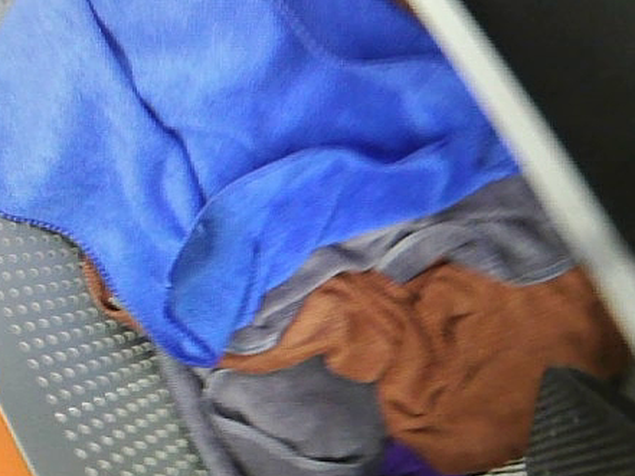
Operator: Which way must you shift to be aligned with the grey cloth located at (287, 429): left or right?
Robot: right
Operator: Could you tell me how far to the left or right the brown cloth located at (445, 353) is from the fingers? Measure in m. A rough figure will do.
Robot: right 0.10 meters
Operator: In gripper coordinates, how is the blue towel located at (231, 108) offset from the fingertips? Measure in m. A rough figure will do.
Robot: left 0.01 meters, up 0.00 meters and forward 0.26 meters
